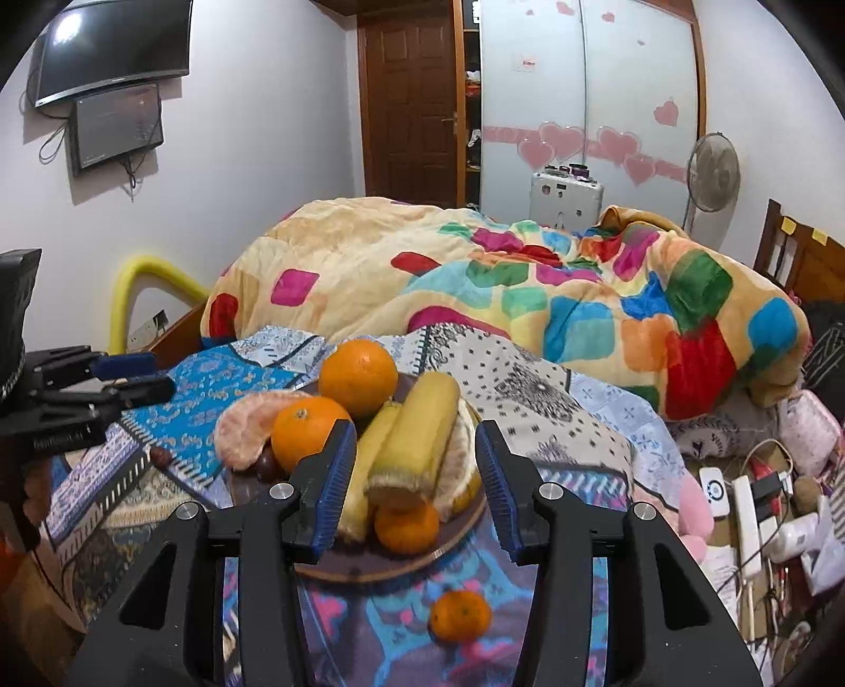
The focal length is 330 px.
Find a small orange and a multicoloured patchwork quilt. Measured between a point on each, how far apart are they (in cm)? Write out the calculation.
Small orange: pixel (359, 375), depth ≈ 24.4 cm
Multicoloured patchwork quilt: pixel (623, 302), depth ≈ 50.4 cm
Offset in the image plane ≈ 43.9 cm
Depth offset = 50.4 − 24.4 = 26.0 cm
Distance = √(offset in the image plane² + depth offset²) = √(43.9² + 26.0²) = 51.0 cm
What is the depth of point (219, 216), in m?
1.287
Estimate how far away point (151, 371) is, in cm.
19.3
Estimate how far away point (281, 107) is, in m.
1.438
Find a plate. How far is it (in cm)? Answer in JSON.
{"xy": [359, 564], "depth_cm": 15.9}
